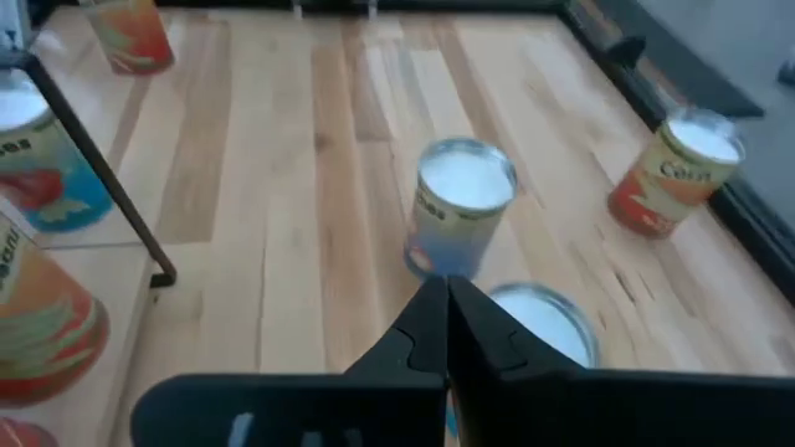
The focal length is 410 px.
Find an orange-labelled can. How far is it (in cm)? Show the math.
Pixel: (677, 174)
Edge pixels: (643, 149), (709, 197)
Apparent span = √((709 − 643)² + (197 − 149)²) = 82 px
Actual span ≈ 6.6 cm
Distance from the camera = focal length × actual span ÷ apparent span = 410 × 6.6 ÷ 82 = 33.0 cm
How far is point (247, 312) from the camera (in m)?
0.298
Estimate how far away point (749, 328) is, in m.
0.333
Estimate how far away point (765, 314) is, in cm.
34.3
